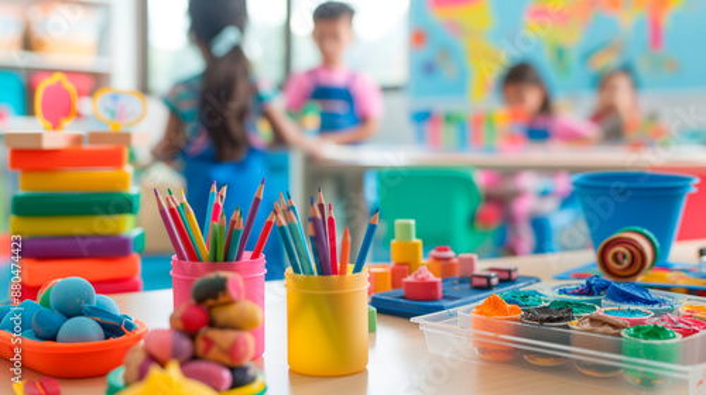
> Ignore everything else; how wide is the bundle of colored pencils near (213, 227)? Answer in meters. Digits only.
0.11
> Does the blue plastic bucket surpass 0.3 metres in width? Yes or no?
No.
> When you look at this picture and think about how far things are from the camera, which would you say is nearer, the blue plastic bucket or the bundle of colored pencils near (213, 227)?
bundle of colored pencils
